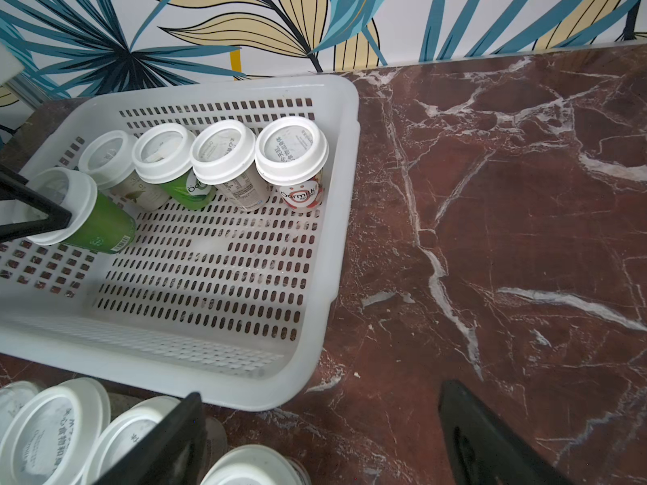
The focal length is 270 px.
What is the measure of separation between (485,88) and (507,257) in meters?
0.231

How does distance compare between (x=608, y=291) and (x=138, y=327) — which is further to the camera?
(x=138, y=327)

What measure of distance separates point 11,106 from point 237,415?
81.4 cm

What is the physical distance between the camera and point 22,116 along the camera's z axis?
1.981 ft

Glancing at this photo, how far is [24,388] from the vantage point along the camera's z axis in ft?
0.749

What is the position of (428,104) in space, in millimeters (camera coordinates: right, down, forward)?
(141, -175, 367)

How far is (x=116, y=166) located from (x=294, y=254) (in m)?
0.217

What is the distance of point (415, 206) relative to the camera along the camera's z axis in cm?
30.2

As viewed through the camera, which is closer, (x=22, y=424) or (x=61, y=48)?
(x=22, y=424)

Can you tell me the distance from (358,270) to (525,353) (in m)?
0.153

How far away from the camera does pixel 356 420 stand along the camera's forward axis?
8.89 inches

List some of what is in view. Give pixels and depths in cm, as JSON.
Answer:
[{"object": "green-bodied yogurt cup", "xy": [107, 225], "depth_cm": 28.0}]

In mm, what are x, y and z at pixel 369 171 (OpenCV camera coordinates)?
(56, -82, 336)

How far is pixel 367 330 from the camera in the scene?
255 mm

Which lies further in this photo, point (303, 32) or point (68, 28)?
point (68, 28)

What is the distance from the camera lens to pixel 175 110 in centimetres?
31.5

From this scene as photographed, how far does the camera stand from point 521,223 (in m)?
0.271

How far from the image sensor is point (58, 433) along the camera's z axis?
0.639 feet
